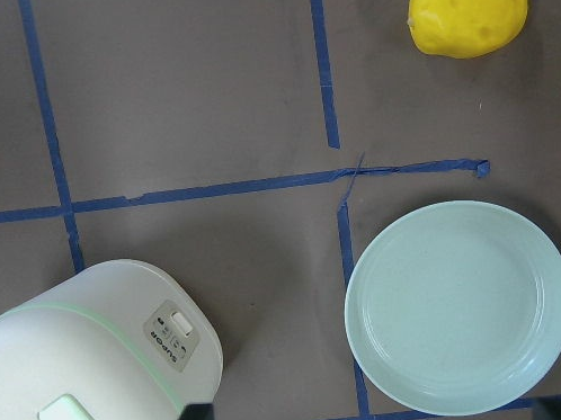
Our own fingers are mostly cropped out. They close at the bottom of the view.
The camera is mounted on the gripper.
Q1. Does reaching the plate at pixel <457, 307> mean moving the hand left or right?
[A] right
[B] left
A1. [A] right

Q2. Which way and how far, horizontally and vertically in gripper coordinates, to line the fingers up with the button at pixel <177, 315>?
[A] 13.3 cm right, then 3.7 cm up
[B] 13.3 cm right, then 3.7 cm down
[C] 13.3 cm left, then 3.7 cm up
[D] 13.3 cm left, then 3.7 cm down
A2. [D] 13.3 cm left, then 3.7 cm down

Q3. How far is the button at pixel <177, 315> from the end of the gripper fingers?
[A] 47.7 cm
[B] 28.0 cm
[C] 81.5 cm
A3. [B] 28.0 cm

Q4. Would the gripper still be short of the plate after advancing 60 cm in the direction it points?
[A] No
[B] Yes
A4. [A] No

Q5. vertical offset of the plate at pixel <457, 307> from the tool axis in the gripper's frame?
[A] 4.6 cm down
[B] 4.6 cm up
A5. [A] 4.6 cm down

